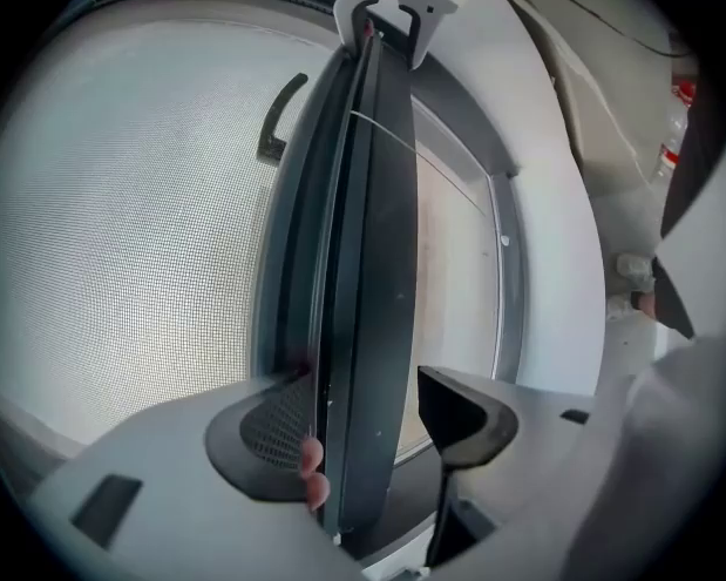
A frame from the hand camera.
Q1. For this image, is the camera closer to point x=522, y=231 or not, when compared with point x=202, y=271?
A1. no

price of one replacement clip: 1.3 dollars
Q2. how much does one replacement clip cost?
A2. 1.3 dollars

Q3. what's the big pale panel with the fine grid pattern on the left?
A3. it looks like a mesh screen, like the kind fitted to a window.

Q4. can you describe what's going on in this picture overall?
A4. a wide, fisheye view looks past a pale gripper with dark-lined jaws toward a dark-framed window or similar fixture. a couple of fingertips show near the left jaw, and part of a person is visible off to the right.

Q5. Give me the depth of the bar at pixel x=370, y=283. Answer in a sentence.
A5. I'd say 13.4 cm.

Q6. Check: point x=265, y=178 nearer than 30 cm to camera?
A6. yes

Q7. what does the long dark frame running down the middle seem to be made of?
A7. probably painted metal

